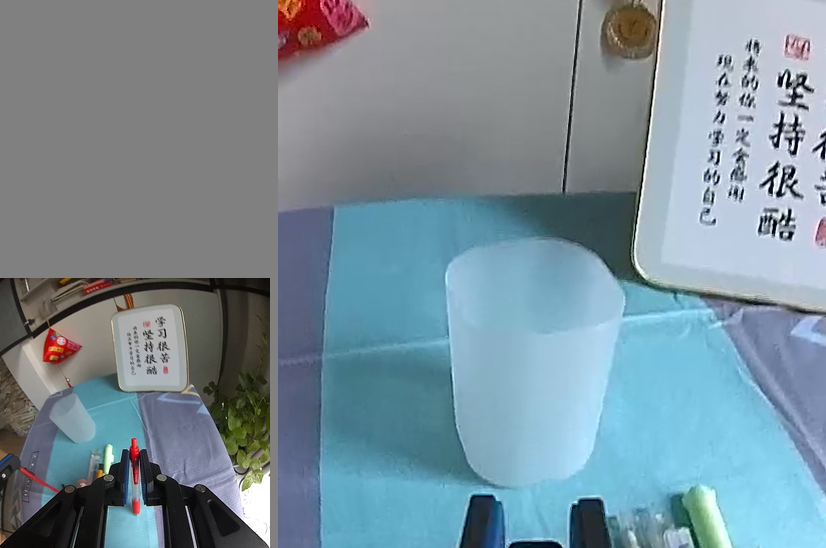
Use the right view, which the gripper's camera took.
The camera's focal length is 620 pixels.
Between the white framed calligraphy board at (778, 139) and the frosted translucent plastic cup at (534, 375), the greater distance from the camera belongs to the white framed calligraphy board.
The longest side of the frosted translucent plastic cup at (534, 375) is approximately 114 mm.
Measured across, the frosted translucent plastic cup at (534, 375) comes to 68 mm.
